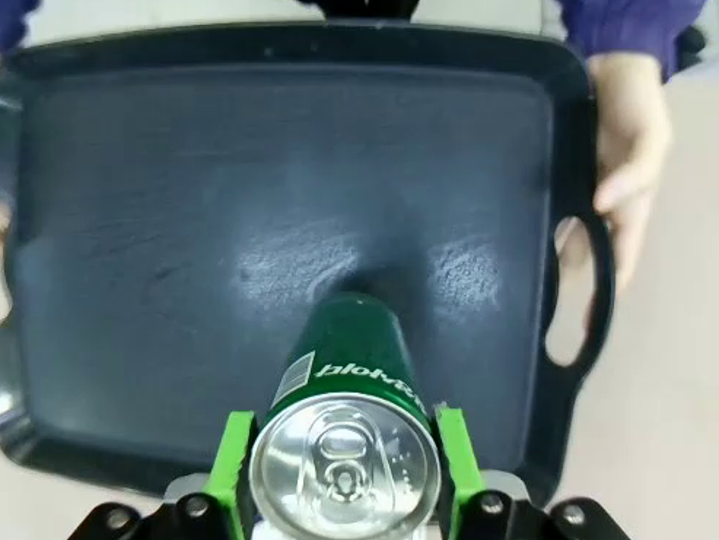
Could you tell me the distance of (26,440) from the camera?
1.057 feet

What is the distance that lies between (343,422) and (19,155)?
318 millimetres

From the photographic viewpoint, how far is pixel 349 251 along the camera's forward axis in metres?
0.31

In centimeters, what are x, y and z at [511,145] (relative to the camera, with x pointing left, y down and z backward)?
(-9.1, -7.5, -30.6)

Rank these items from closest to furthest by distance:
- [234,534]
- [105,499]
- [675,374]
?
[234,534] < [675,374] < [105,499]

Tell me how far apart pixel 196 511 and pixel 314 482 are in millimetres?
35

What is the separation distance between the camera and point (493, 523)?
0.10 meters

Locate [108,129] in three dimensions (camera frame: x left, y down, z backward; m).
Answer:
(0.163, -0.092, -0.311)

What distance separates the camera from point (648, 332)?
480mm

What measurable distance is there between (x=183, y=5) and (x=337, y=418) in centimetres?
153.9

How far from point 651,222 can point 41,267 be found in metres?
0.53

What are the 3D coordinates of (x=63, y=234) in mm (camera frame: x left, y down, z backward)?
(198, -24, -316)

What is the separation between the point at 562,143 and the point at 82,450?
379mm

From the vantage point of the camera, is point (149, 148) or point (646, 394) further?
point (646, 394)

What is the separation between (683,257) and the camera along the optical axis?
47.2 centimetres

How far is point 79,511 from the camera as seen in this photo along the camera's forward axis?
1.758 feet

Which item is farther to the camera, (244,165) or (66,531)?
(66,531)

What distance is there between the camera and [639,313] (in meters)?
0.48

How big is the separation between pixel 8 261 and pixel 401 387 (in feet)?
1.02

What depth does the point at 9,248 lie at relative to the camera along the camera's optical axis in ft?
1.04

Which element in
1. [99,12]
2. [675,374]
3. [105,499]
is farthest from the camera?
[99,12]

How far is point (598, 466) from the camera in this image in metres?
0.50

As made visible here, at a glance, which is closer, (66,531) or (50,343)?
(50,343)
